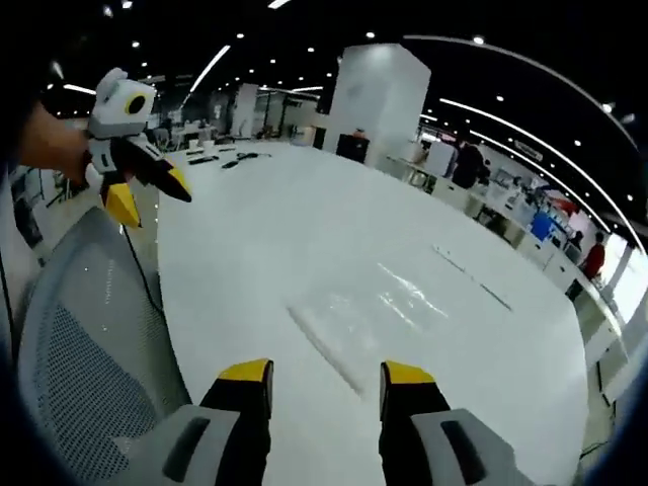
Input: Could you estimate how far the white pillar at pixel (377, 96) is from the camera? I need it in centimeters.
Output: ~230.9 cm
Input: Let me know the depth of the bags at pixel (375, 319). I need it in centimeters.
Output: ~29.7 cm
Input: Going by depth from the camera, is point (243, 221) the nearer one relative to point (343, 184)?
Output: yes
